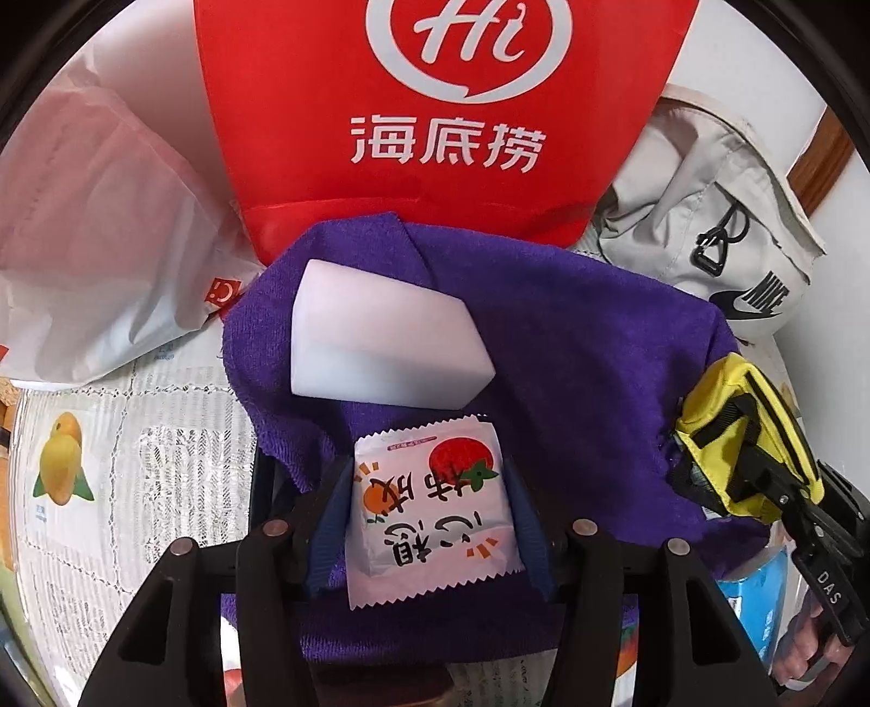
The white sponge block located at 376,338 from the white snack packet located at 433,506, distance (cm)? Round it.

7 cm

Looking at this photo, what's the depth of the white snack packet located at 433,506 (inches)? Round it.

4 in

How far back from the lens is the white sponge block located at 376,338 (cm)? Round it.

13 cm

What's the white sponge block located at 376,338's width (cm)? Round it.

5 cm

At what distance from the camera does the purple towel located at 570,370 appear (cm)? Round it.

19 cm

